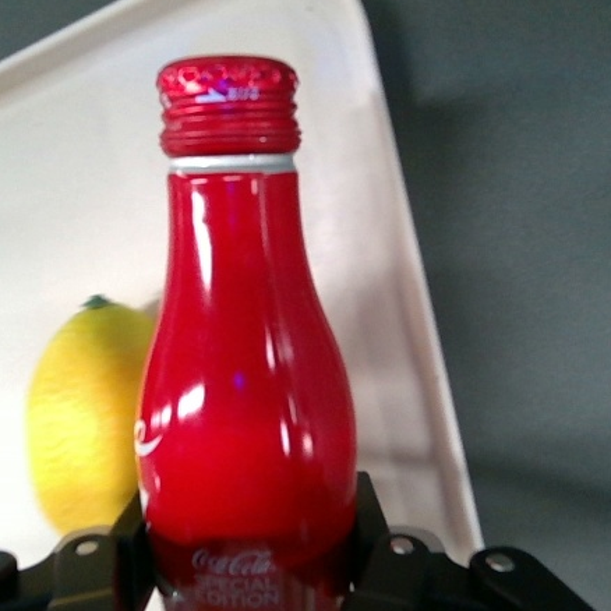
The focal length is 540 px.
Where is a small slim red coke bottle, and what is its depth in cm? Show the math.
Pixel: (246, 437)
Edge pixels: (151, 351), (338, 351)
Span in the image = 338 − 151 = 187 px
Actual span ≈ 3.8 cm
Depth = focal length × actual span / span in the image = 540 × 3.8 / 187 = 11.0 cm
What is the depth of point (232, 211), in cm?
9.8
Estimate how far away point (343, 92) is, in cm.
16.2
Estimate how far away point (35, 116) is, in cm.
20.1
